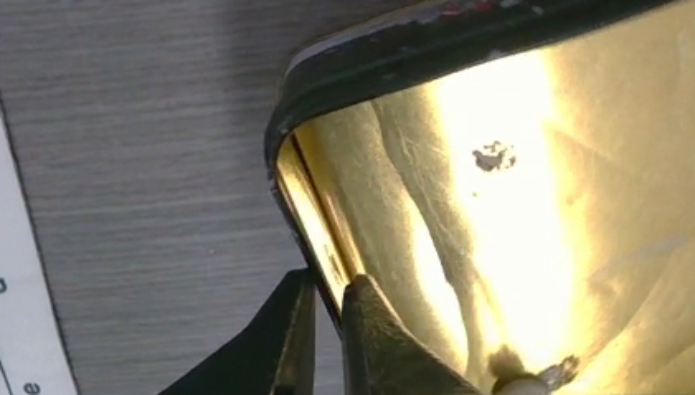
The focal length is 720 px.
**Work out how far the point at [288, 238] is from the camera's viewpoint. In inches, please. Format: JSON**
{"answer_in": 7.8}

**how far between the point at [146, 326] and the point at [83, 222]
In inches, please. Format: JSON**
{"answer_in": 1.5}

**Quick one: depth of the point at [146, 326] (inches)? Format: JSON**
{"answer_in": 8.3}

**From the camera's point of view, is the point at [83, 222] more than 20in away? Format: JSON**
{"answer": false}

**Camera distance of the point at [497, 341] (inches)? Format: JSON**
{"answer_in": 8.5}

